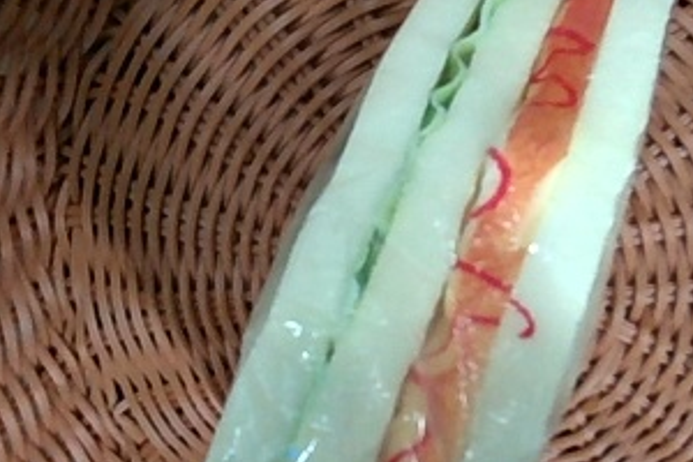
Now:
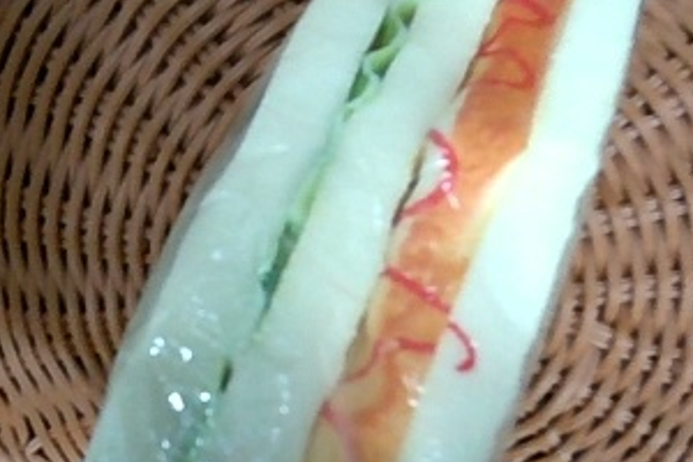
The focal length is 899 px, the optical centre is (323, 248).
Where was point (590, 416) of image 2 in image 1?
[612, 401]
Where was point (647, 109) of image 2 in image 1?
[677, 142]
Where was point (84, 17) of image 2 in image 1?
[196, 37]
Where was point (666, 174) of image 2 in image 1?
[689, 197]
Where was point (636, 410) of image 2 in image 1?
[652, 397]
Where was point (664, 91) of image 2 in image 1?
[692, 127]
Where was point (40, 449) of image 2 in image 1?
[127, 409]
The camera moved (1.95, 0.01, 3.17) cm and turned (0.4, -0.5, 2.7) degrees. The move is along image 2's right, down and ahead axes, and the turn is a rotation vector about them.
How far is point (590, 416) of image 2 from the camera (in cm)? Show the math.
Match in image 1: (612, 401)
Lens distortion: small
Corrected for the turn = (612, 401) rotated by (-0.4, 0.5, -2.7) degrees = (628, 394)
Parallax in x = 628 − 590 = 38 px
Pixels from centre = 628 − 323 = 305 px
Depth = (focal length × move right − pixels from centre × move ahead) ÷ parallax = (899 × 1.95 − 305 × 3.17) ÷ 38 = (1753.05 − 966.85) ÷ 38 = 786.2 ÷ 38 = 20.7 cm
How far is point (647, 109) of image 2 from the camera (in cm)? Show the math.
Match in image 1: (677, 142)
Lens distortion: small
Corrected for the turn = (677, 142) rotated by (-0.4, 0.5, -2.7) degrees = (681, 131)
Parallax in x = 681 − 647 = 34 px
Pixels from centre = 681 − 323 = 358 px
Depth = (focal length × move right − pixels from centre × move ahead) ÷ parallax = (899 × 1.95 − 358 × 3.17) ÷ 34 = (1753.05 − 1134.86) ÷ 34 = 618.19 ÷ 34 = 18.2 cm
